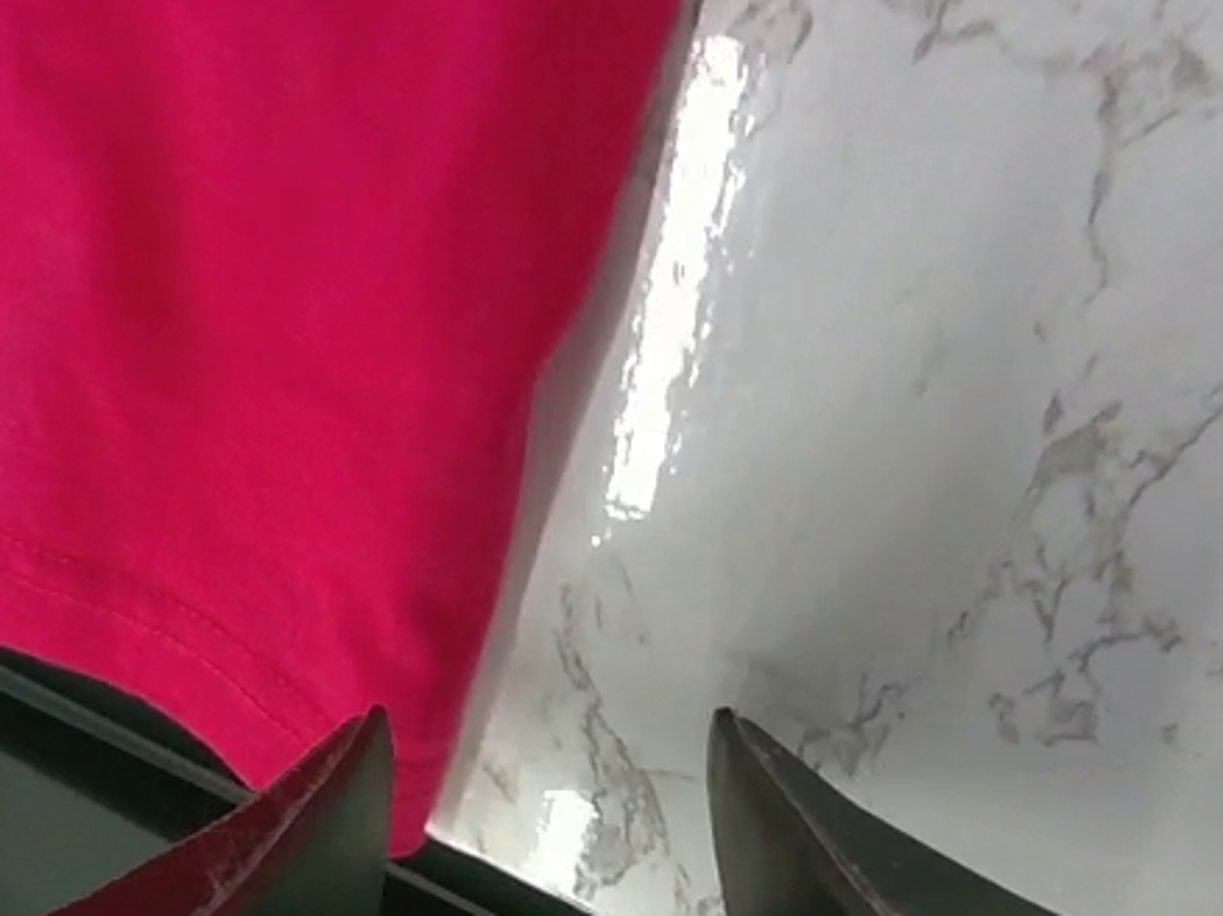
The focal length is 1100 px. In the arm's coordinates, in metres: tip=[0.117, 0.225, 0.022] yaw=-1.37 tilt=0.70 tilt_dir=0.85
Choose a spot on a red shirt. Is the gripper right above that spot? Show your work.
Red shirt: pixel (174, 241)
Spot straight below the gripper: (593, 705)
Offset right in the picture ≈ -0.062 m
Offset up in the picture ≈ 0.065 m
Picture right, in the arm's axes = (cos(yaw), sin(yaw)) = (cos(-1.37), sin(-1.37)) = (0.199, -0.980)
Picture up, in the arm's axes = (-sin(yaw), cos(yaw)) = (0.980, 0.199)
Move = offset right × picture right + offset up × picture up = -0.062 × (0.199, -0.980) + 0.065 × (0.980, 0.199) = (0.051, 0.074) m
Goal = tip + move = (0.117, 0.225) + (0.051, 0.074) = (0.168, 0.299) m
Length of the move = √(0.051² + 0.074²) = 0.090 m
Lined up (within 0.02 m)? 0.090 ≥ 0.02, so no
